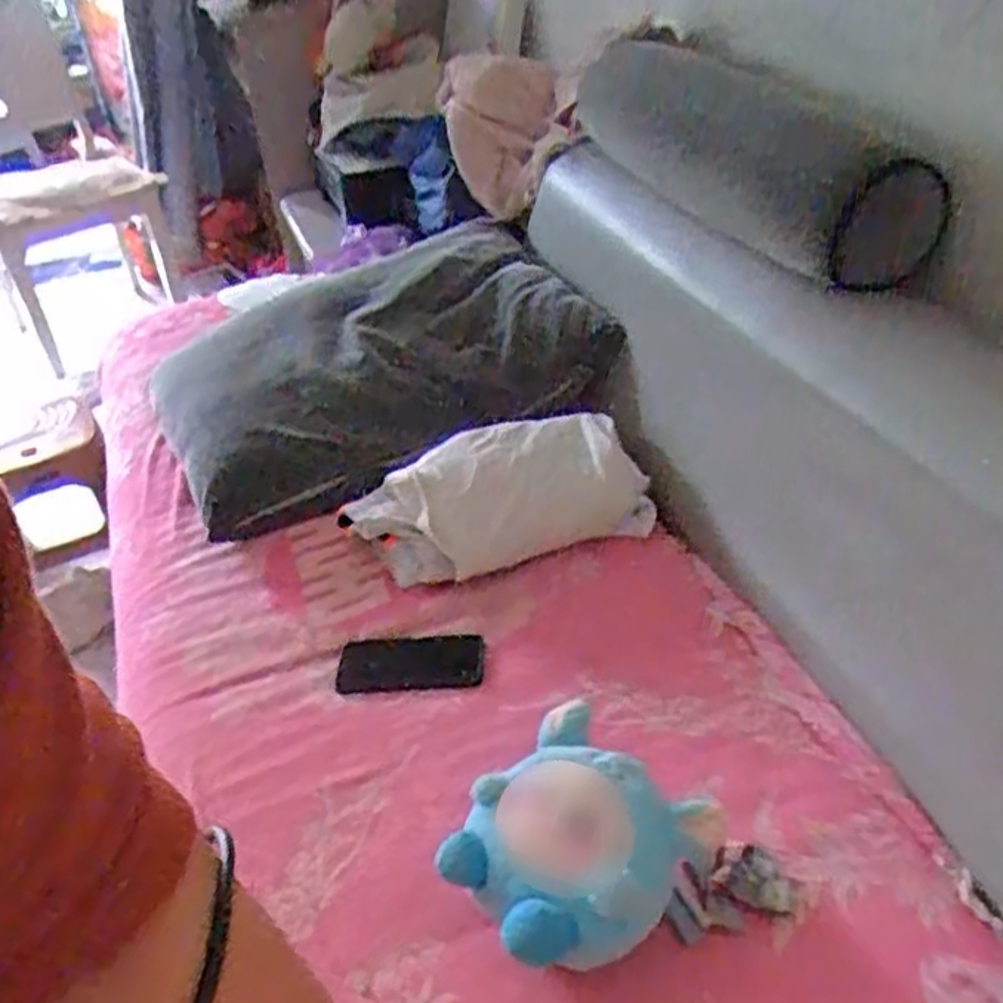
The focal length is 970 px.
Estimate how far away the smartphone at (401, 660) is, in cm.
105.7
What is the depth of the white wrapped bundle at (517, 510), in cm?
119.7
